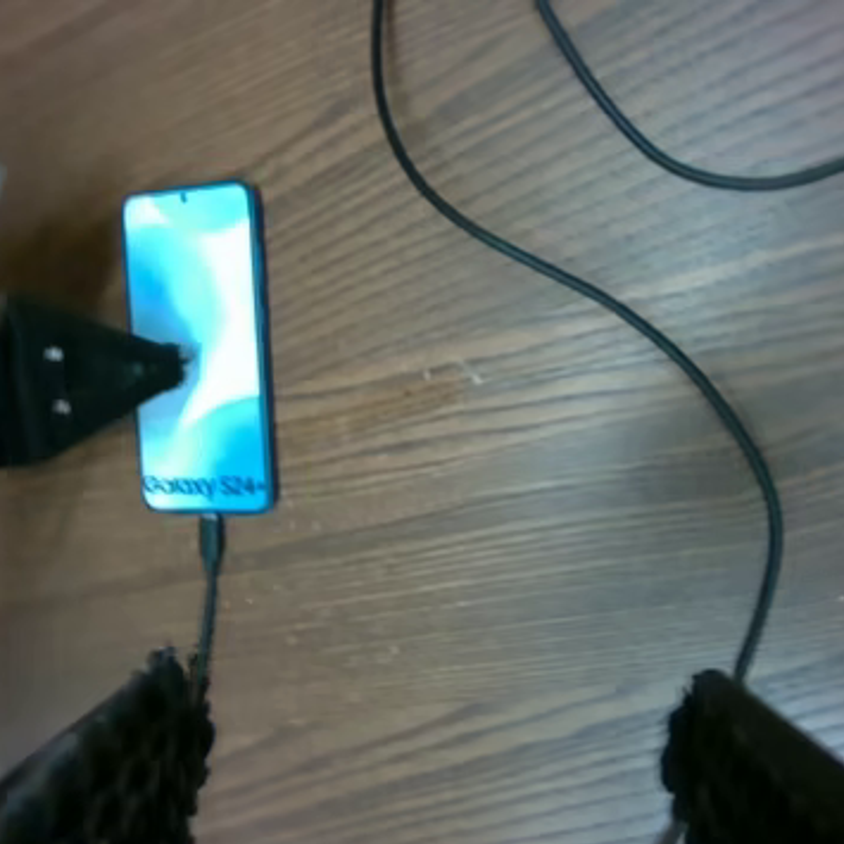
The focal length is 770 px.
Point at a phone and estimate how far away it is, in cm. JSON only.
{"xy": [196, 288], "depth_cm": 37.0}
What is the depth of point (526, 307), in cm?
33.2
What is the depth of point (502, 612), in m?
0.35
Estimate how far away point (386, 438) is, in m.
0.36
